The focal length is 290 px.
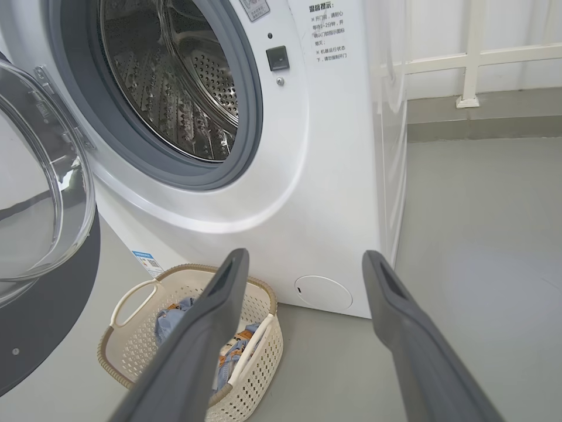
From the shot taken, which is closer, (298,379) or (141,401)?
(141,401)

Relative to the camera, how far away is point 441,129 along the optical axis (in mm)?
916

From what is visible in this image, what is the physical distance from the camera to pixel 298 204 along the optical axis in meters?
0.387

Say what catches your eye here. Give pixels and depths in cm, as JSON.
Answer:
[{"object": "basket", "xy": [121, 357], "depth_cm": 49.6}, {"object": "low kerb", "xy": [537, 117], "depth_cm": 79.5}]

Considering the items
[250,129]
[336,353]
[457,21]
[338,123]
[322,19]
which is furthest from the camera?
[457,21]

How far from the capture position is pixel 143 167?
49.2 centimetres

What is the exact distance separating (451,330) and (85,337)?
0.780 meters

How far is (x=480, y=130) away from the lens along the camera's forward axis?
871 mm

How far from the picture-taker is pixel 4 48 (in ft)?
1.293

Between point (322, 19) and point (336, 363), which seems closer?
point (322, 19)

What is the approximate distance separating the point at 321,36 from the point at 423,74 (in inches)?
36.50

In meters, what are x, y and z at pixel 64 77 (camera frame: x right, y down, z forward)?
(-0.312, -0.193, 0.423)

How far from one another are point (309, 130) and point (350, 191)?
87 mm

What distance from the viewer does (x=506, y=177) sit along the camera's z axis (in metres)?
0.725

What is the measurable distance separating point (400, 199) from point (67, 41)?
0.621m

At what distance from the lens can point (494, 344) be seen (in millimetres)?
427

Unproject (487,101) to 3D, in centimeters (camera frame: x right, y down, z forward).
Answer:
(70.6, -37.6, 94.2)

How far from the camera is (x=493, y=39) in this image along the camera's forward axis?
845 millimetres
